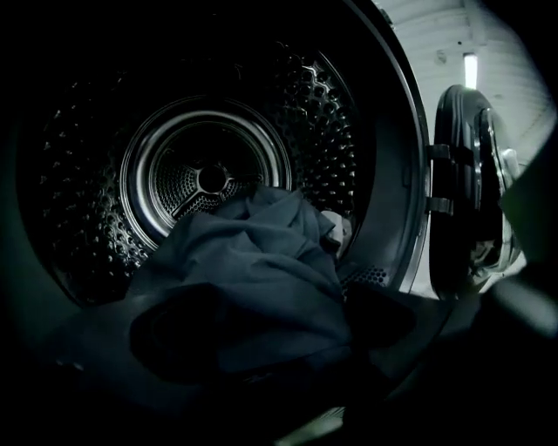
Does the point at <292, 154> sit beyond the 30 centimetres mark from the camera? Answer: Yep
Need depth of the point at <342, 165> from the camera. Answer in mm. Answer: 310 millimetres
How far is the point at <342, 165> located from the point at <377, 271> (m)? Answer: 0.279 metres
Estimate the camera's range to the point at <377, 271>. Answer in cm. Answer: 12.8 centimetres
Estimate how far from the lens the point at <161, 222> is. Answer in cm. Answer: 33.6 centimetres
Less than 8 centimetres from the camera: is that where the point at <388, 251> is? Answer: Nope
